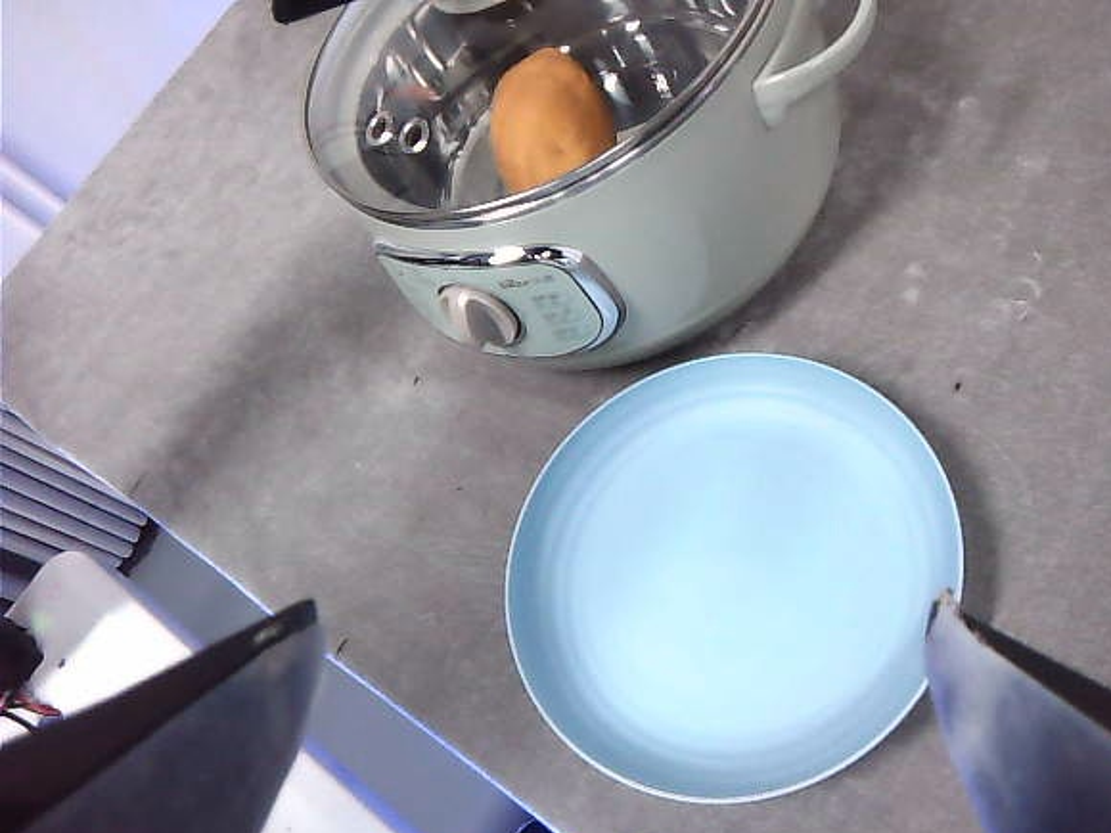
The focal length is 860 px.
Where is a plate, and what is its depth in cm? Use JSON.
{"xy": [738, 540], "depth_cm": 39.1}
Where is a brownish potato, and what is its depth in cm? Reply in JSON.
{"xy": [550, 119], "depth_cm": 41.4}
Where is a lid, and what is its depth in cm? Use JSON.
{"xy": [407, 75], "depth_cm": 47.0}
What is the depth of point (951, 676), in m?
0.12
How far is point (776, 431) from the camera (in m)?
0.41
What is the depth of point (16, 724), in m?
0.51
